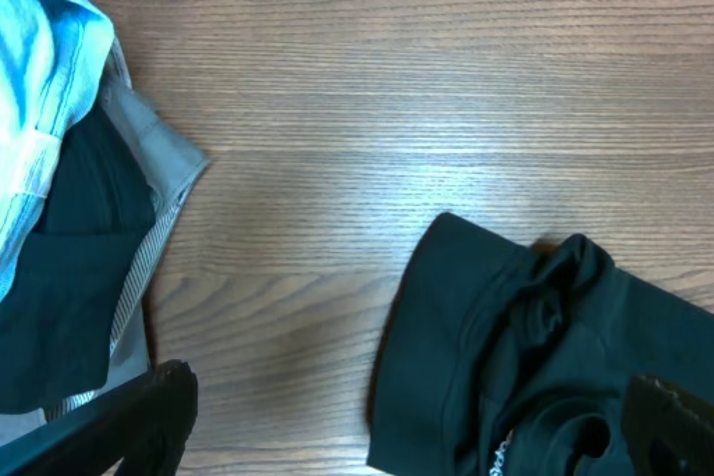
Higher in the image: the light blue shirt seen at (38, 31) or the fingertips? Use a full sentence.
In the image, the light blue shirt seen at (38, 31) appears higher than the fingertips.
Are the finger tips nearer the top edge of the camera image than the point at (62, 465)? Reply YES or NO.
YES.
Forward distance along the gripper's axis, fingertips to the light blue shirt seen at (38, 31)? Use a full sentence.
For the fingertips to be even with the light blue shirt, the arm must advance 14.7cm.
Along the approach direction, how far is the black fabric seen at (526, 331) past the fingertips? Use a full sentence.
For the fingertips to be even with the black fabric seen at (526, 331), the arm must advance 18.8cm.
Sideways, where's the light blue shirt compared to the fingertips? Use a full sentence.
Relative to the jaws, the side-to-side position of the light blue shirt is 16.7cm left.
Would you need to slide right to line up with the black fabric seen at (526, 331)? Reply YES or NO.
YES.
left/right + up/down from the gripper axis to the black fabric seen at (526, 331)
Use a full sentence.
In the gripper's frame, pointing the fingers straight at the black fabric seen at (526, 331) calls for a shift of 8.2cm right and 13.9cm down.
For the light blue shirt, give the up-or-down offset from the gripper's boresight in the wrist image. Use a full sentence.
For the arm to point straight at the light blue shirt, its up/down shift in the gripper's own frame is 6.2cm up.
